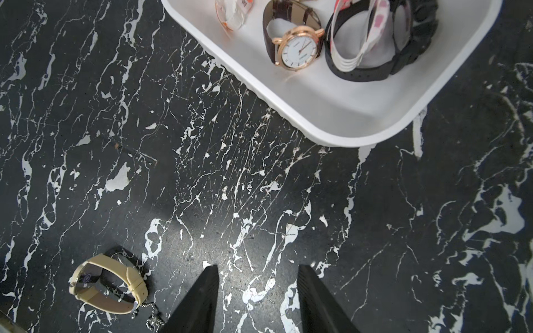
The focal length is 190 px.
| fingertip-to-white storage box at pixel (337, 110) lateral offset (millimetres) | 79 right |
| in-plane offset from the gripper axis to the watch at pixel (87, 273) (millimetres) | 208 left / 117 down |
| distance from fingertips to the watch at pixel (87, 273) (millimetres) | 253 |
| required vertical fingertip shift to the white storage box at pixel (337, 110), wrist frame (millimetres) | 51 up |
